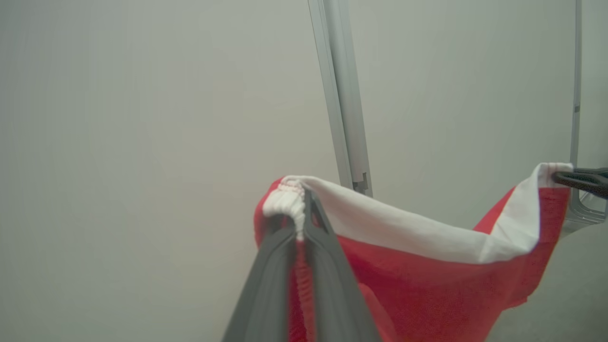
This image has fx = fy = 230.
Operator: I want to know how far the metal post at (337, 95) is from the camera.
Robot: Roughly 415 mm
Operator: how far away is point (338, 149) from the camera in this shot
Robot: Roughly 428 mm
Operator: which one is more distant point (462, 45) or point (468, 176)
Robot: Point (468, 176)
